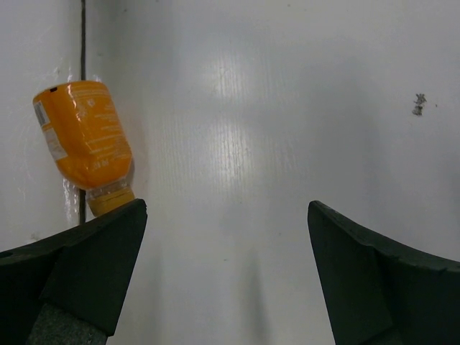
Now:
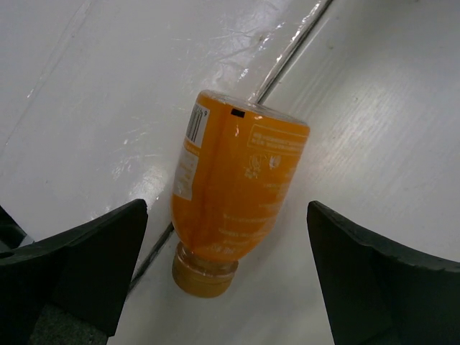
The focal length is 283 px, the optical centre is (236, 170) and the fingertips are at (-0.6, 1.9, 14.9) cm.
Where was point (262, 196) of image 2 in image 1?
[98, 122]
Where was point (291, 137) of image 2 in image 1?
[90, 87]
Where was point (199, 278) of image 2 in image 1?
[107, 197]
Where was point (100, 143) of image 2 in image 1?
out of view
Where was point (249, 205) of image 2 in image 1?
[95, 130]
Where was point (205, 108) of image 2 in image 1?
[38, 101]
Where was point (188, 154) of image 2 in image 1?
[47, 132]
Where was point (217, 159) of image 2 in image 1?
[61, 118]
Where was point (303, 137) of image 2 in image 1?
[99, 87]
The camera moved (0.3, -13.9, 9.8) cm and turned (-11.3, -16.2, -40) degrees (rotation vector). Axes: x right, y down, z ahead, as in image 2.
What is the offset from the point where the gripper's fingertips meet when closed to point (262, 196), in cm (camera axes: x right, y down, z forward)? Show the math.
Match in image 1: (98, 122)
Lens distortion: small
With the camera's turn undone = (98, 122) rotated by (11.3, 16.2, 40) degrees = (255, 18)
Parallax in y = 18 - 196 = -178 px
Pixels from centre = 18 - 170 = -152 px
Depth = (focal length × move down - pixels from centre × move ahead) / parallax = (283 × (-13.9) - (-152) × 9.8) / (-178) = (-3933.7 - (-1489.6)) / (-178) = -2444.1 / (-178) = 13.7 cm
Right of the camera = (x - centre x) × depth / focal length = (262 - 236) × 13.7 / 283 = 1.3 cm
Down from the camera = (y - centre y) × depth / focal length = (196 - 170) × 13.7 / 283 = 1.3 cm
Offset = (right, down, depth) - fingertips = (1.3, 1.3, 13.7) - (-0.6, 1.9, 14.9) = (1.9, -0.6, -1.2) cm
If I closed now, would that point be between the fingertips? maybe
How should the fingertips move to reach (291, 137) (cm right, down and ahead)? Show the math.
Match in image 1: (90, 87)
Lens distortion: small
With the camera's turn undone = (90, 87) rotated by (11.3, 16.2, 40) degrees = (271, -19)
Parallax in y = -19 - 137 = -156 px
Pixels from centre = -19 - 170 = -189 px
Depth = (focal length × move down - pixels from centre × move ahead) / parallax = (283 × (-13.9) - (-189) × 9.8) / (-156) = (-3933.7 - (-1852.2)) / (-156) = -2081.5 / (-156) = 13.3 cm
Right of the camera = (x - centre x) × depth / focal length = (291 - 236) × 13.3 / 283 = 2.6 cm
Down from the camera = (y - centre y) × depth / focal length = (137 - 170) × 13.3 / 283 = -1.6 cm
Offset = (right, down, depth) - fingertips = (2.6, -1.6, 13.3) - (-0.6, 1.9, 14.9) = (3.2, -3.5, -1.6) cm
If I closed now, would that point be between the fingertips? no
